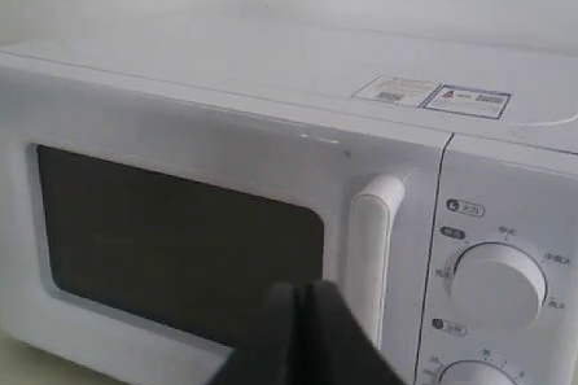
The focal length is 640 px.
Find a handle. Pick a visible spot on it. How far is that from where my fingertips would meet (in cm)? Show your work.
Where the fingertips would meet: at (304, 326), depth: about 12.0 cm
Handle: at (376, 249), depth: about 32.7 cm
Ahead = object depth - fingertip depth = 32.7 - 12.0 = 20.7 cm
Right of the fingertips: about 3.6 cm
Down from the fingertips: about 1.6 cm
Straight-line distance = sqrt(ahead^2 + right^2 + down^2) = sqrt(20.7^2 + 3.6^2 + 1.6^2) = 21.1 cm
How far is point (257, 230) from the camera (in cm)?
39.0
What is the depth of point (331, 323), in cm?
9.8
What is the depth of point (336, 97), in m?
0.400
